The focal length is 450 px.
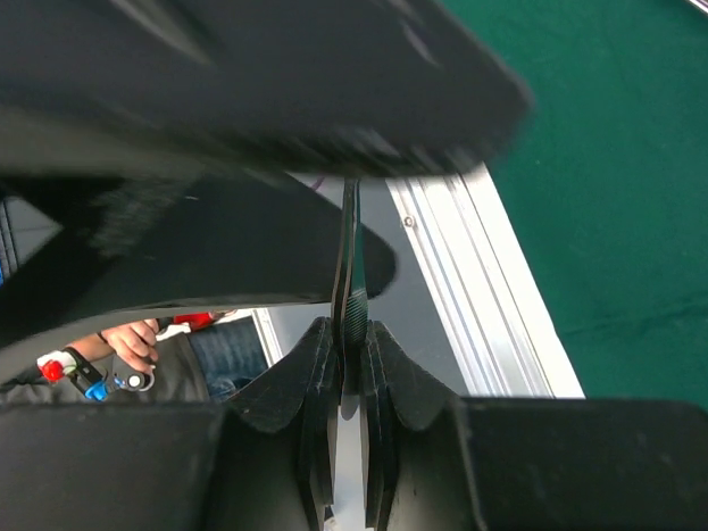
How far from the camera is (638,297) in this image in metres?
0.282

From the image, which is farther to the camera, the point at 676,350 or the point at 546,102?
the point at 546,102

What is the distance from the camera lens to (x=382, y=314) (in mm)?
517

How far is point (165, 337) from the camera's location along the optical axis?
39.85 inches

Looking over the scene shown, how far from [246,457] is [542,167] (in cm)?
32.7

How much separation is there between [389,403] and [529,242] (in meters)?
0.295

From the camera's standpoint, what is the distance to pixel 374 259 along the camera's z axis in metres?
0.127

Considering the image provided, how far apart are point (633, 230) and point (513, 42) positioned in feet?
0.506

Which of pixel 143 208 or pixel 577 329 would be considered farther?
pixel 577 329

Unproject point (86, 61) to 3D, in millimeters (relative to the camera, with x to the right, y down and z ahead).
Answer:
(-27, -20, 44)

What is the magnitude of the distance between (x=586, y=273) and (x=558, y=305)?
0.113ft

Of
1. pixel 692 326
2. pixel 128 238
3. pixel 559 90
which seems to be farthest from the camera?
pixel 559 90

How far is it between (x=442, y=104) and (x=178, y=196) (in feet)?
0.290

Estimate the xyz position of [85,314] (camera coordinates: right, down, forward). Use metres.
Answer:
(-0.064, 0.012, 0.106)

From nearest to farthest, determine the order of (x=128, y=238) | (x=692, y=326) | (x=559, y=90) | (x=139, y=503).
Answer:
(x=139, y=503) < (x=128, y=238) < (x=692, y=326) < (x=559, y=90)

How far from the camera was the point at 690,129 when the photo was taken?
0.242 meters

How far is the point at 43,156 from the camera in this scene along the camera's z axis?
0.046 metres

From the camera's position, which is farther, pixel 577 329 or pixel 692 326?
pixel 577 329

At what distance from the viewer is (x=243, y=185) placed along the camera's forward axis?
12.1 cm

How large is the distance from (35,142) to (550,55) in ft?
1.066

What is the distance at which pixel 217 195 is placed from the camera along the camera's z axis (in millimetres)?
119

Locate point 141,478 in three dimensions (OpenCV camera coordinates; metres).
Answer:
(-0.014, 0.014, 0.029)

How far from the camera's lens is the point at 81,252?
0.358ft
